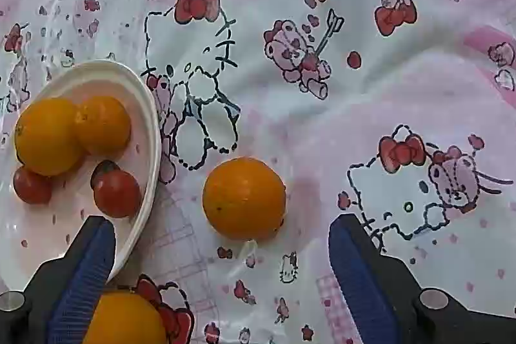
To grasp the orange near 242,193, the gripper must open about 4.1 cm.
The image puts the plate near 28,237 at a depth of 30.1 cm.
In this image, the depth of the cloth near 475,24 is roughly 17.2 cm.
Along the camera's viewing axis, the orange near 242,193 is 18.8 cm out.
